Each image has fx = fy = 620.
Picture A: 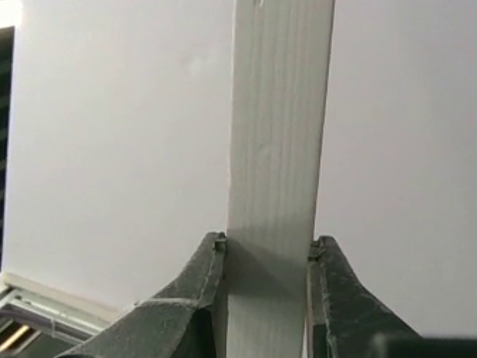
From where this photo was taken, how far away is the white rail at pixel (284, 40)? From the lens, the white rail at pixel (284, 40) is about 119 millimeters away.
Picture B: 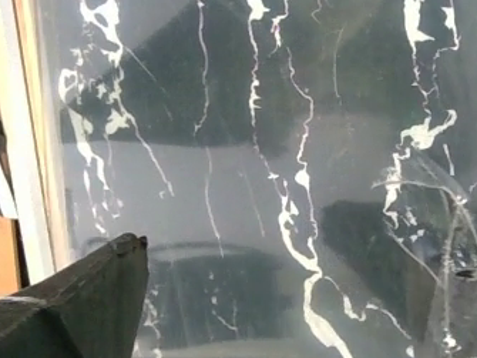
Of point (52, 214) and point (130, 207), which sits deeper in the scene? Between point (52, 214) and point (130, 207), the one lying at greater depth is point (52, 214).
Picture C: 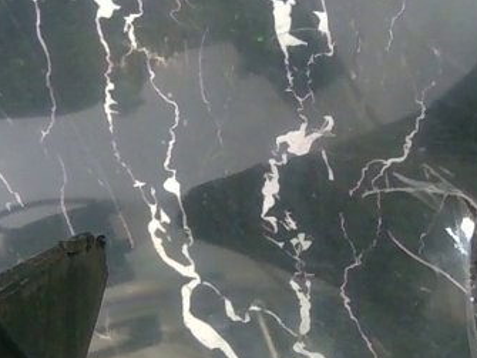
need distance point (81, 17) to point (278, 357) Point (278, 357) lies at a distance from point (81, 17) of about 151 millimeters.
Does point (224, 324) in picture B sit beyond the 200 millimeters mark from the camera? Yes.
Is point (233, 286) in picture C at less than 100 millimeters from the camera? No.
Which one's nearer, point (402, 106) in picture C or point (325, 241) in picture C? Of point (402, 106) in picture C and point (325, 241) in picture C, nearest the camera position is point (402, 106) in picture C.
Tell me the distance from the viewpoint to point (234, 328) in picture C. Along the camera's viewing axis, point (234, 328) in picture C is 258 millimeters out.
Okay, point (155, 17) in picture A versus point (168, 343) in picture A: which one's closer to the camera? In the depth comparison of point (155, 17) in picture A and point (168, 343) in picture A, the closer one is point (168, 343) in picture A.
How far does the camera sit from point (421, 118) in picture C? The z-distance from the camera to point (421, 118) in picture C is 184 millimeters.
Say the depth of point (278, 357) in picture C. From where the picture was taken, point (278, 357) in picture C is about 254 millimeters away.
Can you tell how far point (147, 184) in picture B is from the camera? Point (147, 184) in picture B has a depth from the camera of 314 millimeters.
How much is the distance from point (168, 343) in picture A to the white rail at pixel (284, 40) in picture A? Measured point to point, point (168, 343) in picture A and the white rail at pixel (284, 40) in picture A are 63 millimeters apart.
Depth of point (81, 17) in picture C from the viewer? Point (81, 17) in picture C sits 221 millimeters from the camera.
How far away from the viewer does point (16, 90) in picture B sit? Point (16, 90) in picture B has a depth from the camera of 349 millimeters.
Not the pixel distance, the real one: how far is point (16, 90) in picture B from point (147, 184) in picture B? Measured point to point, point (16, 90) in picture B and point (147, 184) in picture B are 97 millimeters apart.
